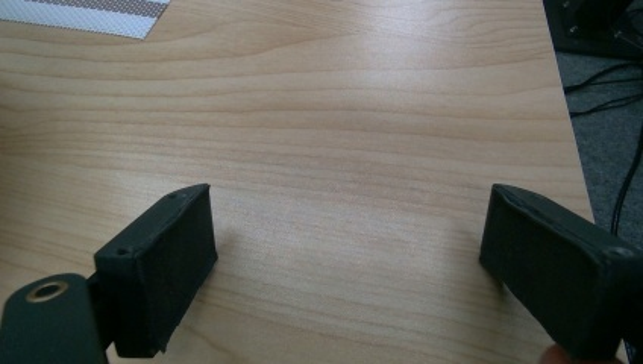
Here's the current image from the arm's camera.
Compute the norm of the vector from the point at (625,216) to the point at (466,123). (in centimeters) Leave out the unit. 115.2
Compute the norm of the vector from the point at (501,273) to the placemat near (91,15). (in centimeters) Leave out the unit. 19.7
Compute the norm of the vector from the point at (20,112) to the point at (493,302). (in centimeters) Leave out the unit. 18.2
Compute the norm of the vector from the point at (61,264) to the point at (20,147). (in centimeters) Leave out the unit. 5.3
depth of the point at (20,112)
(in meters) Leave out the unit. 0.128
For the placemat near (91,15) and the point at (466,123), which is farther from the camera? placemat near (91,15)
